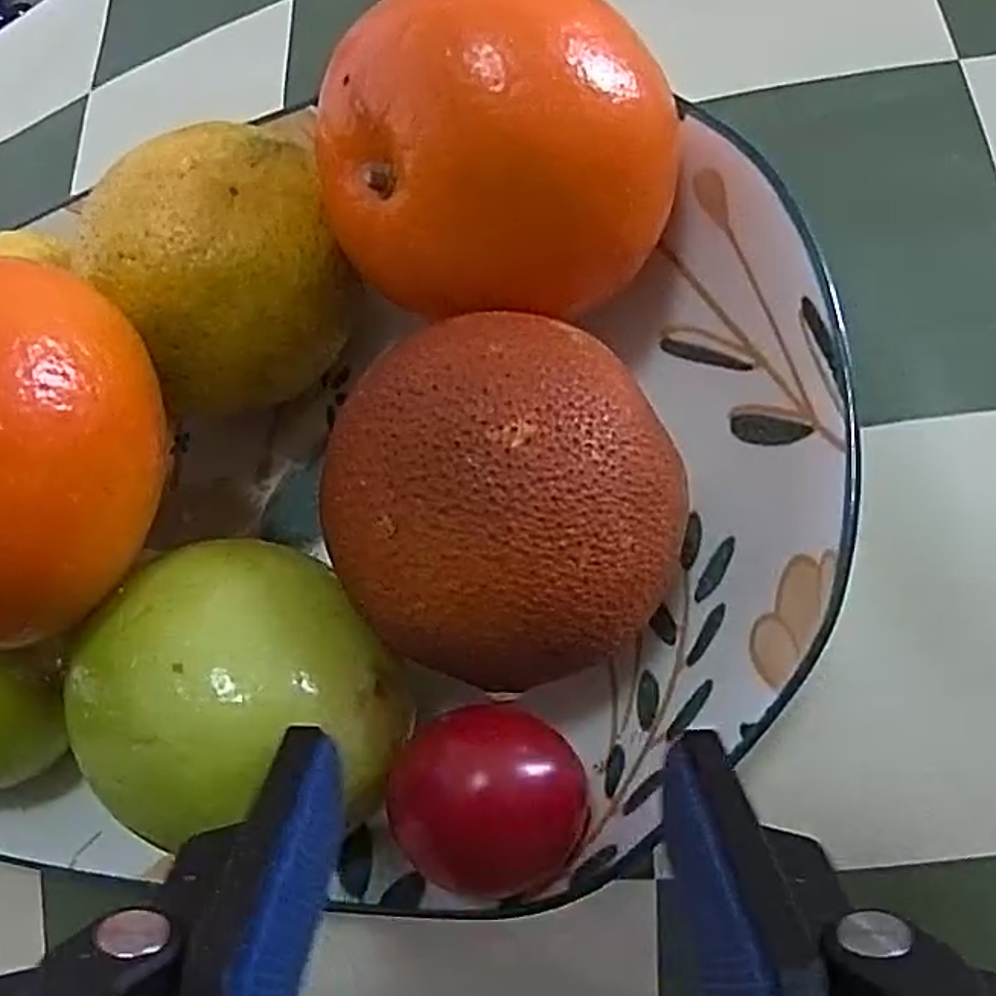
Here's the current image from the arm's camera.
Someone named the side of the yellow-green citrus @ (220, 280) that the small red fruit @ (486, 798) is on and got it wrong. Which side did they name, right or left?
Left
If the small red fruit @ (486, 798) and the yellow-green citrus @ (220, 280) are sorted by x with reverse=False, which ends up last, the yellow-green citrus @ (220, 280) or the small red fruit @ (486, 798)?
The small red fruit
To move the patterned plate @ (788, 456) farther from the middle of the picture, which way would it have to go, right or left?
Right
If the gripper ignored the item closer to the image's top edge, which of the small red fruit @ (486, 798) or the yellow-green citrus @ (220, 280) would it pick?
The small red fruit
